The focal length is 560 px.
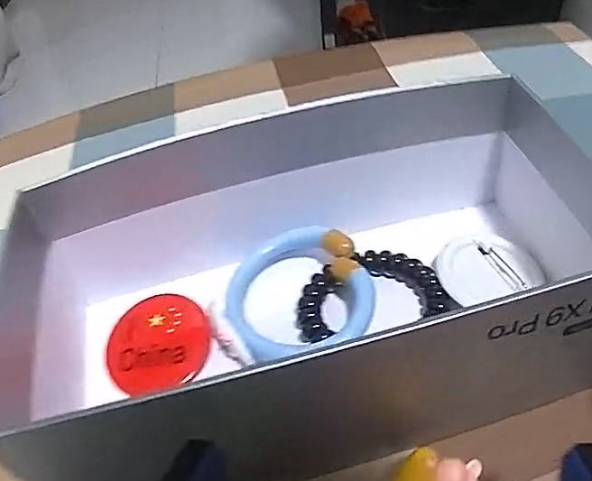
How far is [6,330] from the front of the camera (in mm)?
143

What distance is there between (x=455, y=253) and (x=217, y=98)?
18.3 centimetres

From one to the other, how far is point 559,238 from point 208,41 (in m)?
1.33

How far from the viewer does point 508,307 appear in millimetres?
116

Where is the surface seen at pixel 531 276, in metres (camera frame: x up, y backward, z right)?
(-0.012, -0.189, 0.085)

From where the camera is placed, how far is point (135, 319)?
199 millimetres

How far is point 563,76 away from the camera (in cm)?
29.5

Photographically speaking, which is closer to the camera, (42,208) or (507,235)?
(42,208)

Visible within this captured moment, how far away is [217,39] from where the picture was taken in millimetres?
1369

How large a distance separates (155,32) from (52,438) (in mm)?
1527

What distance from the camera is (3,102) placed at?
4.384ft

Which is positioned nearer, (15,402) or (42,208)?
(15,402)

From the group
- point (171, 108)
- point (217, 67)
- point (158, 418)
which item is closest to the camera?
point (158, 418)

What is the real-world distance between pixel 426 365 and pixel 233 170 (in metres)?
0.10

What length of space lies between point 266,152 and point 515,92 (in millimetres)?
91

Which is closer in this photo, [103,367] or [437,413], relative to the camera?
[437,413]

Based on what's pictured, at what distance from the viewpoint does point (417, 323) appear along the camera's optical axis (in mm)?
114

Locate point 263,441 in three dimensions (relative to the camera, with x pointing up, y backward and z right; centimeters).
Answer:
(-5.0, -13.4, -0.9)

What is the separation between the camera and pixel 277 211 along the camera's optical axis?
0.681 ft

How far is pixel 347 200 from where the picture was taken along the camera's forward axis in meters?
0.21

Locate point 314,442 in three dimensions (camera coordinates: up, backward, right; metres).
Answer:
(-0.053, -0.139, 0.004)

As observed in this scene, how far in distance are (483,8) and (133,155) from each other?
41.9 centimetres

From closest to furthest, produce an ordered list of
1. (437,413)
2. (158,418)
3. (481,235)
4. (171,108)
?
(158,418), (437,413), (481,235), (171,108)
